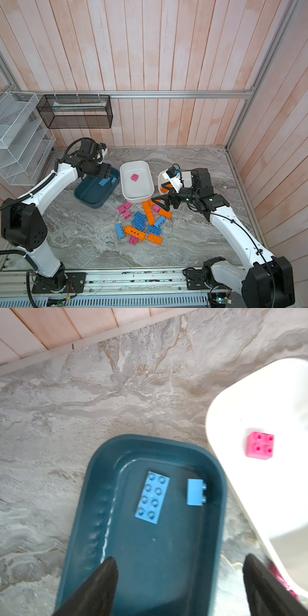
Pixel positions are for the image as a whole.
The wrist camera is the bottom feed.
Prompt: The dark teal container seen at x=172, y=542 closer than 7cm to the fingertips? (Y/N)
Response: N

